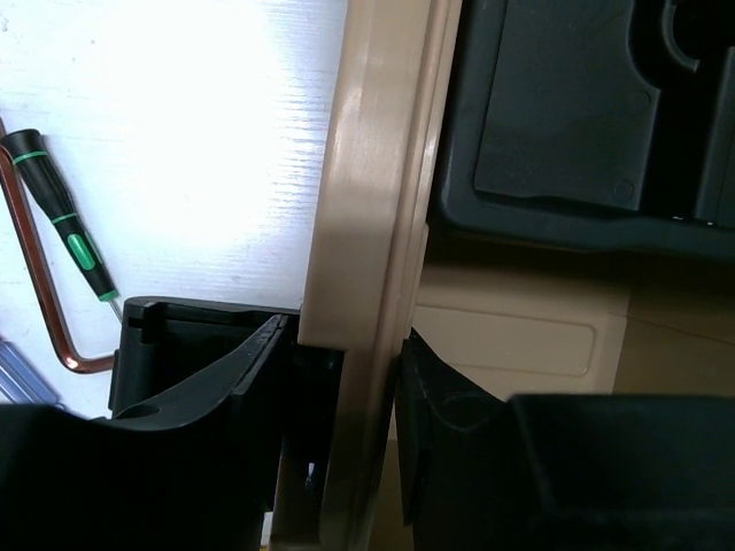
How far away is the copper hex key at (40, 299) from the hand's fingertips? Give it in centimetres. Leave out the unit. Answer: 20.5
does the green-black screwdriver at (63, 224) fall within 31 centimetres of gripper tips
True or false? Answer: True.
